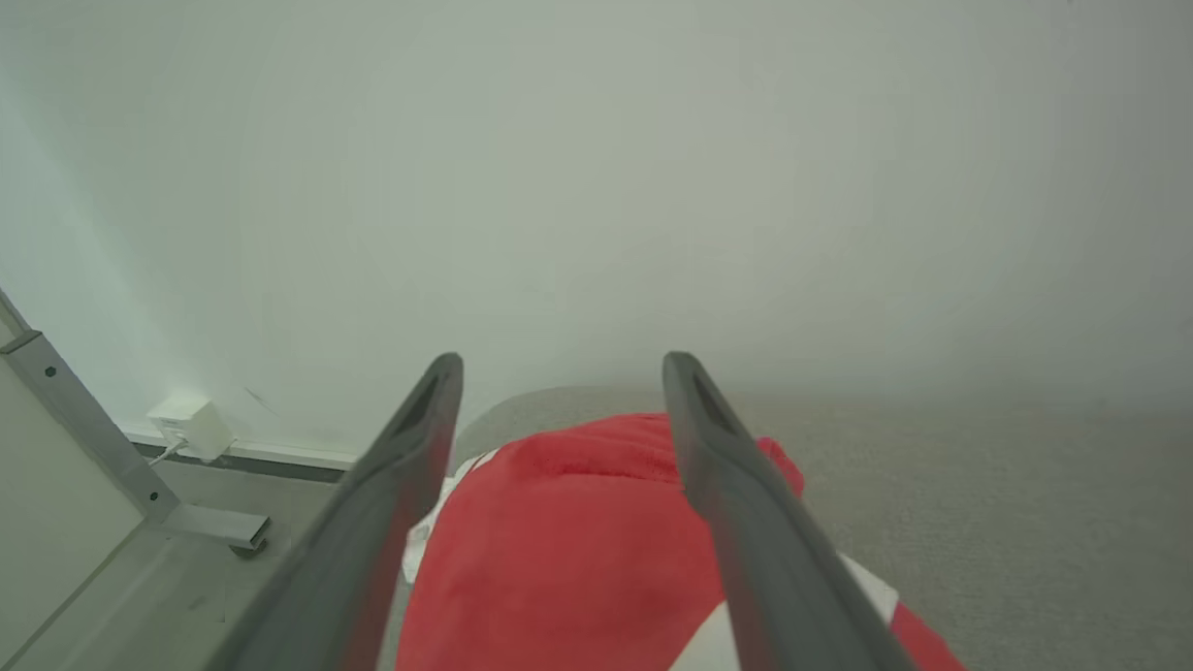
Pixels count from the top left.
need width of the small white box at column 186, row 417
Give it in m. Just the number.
0.115
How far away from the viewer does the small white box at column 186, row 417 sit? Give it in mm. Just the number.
744
